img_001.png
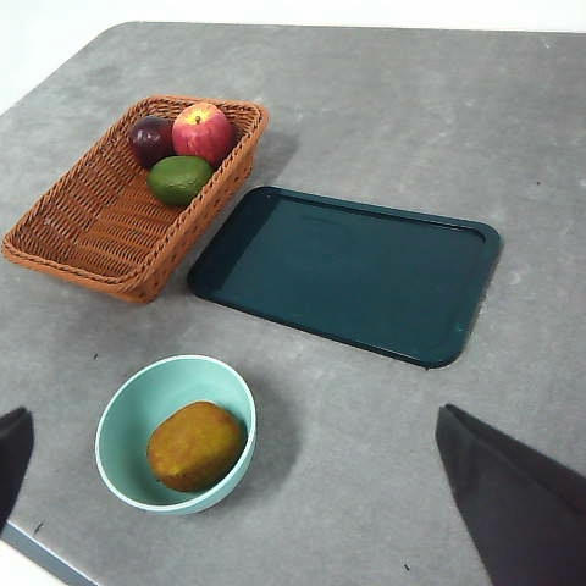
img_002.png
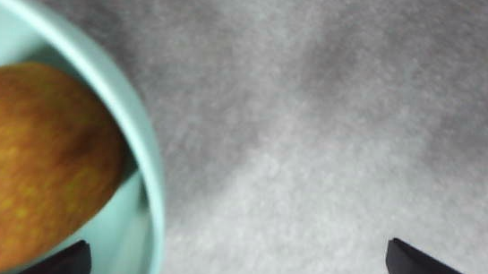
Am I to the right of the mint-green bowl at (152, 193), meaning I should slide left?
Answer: yes
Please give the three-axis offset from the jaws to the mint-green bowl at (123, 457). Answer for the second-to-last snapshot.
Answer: Roughly 8.4 centimetres to the left, 19.3 centimetres down and 23.6 centimetres forward.
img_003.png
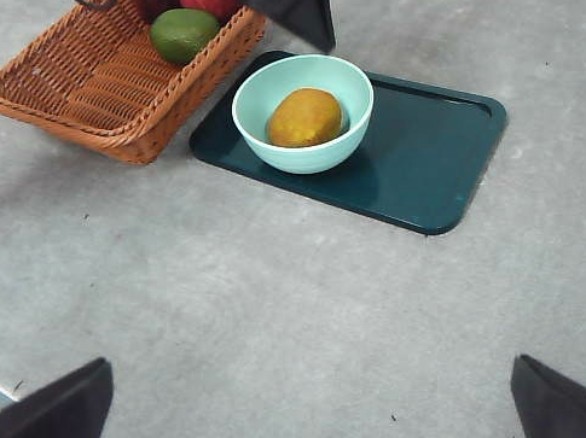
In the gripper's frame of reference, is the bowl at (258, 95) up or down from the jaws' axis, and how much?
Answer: That's 1.9 centimetres up, gripper frame.
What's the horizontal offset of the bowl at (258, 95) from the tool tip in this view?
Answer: Approximately 4.8 centimetres to the left.
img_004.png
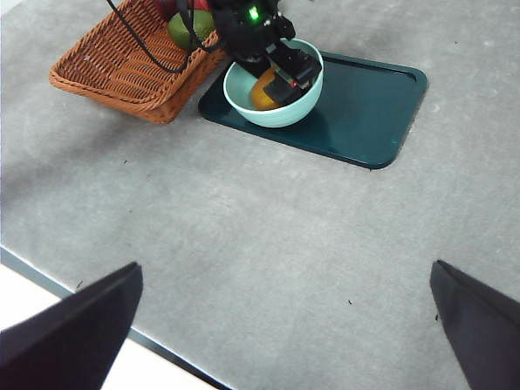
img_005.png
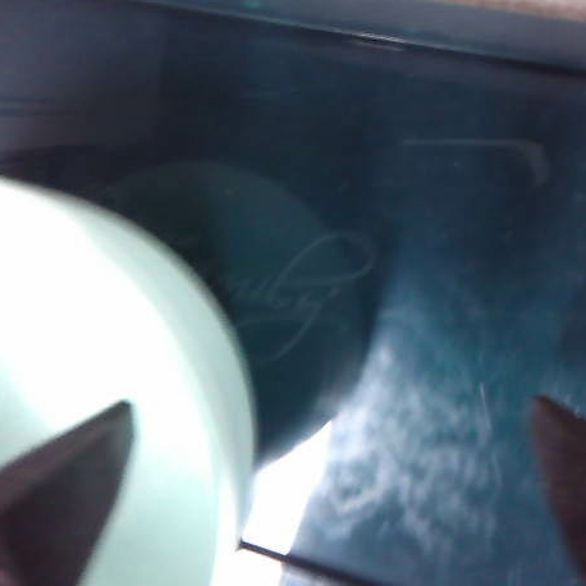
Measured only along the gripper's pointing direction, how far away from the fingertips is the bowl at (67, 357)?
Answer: 3.8 centimetres along the approach axis.
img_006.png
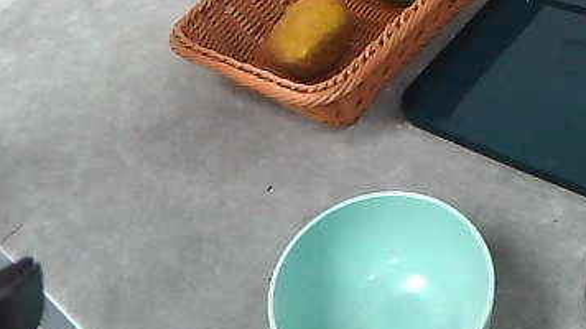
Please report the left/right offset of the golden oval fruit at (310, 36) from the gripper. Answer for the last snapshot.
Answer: 0.3 centimetres to the left, more or less.
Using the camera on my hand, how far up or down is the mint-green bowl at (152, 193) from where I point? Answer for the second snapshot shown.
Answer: Nudge it 3.0 centimetres up.
